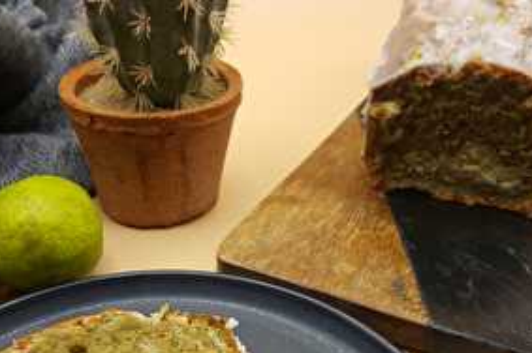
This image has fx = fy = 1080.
[request] The terracotta flower pot — how wide is it in reality? Tell me briefly.
[reply] Maybe 8.1 cm.
[request] please estimate depth for the wooden cutting board at (455, 258)
Tell me briefly.
[reply] It's about 46.3 cm away.
[request] What is the true 3D distance from the wooden cutting board at (455, 258) to the whole lime at (40, 231)? Tell me briefly.
[reply] Looks like 17.6 cm.
